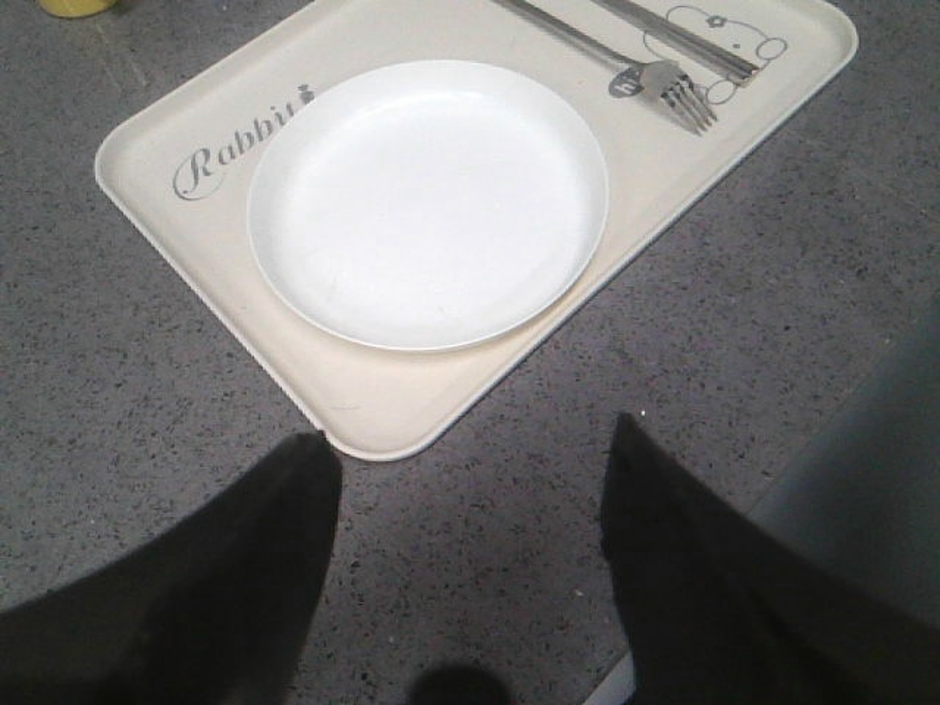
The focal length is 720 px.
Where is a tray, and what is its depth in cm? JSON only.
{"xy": [381, 426], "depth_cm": 32.8}
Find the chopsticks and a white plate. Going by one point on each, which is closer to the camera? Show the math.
Chopsticks: pixel (691, 46), depth: about 43.0 cm
White plate: pixel (425, 199), depth: about 38.5 cm
Compare the depths: 38.5 < 43.0
Closer: white plate
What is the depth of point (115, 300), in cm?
37.4
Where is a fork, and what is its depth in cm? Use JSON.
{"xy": [670, 90], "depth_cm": 41.2}
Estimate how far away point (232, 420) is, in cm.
33.6
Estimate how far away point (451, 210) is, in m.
0.380
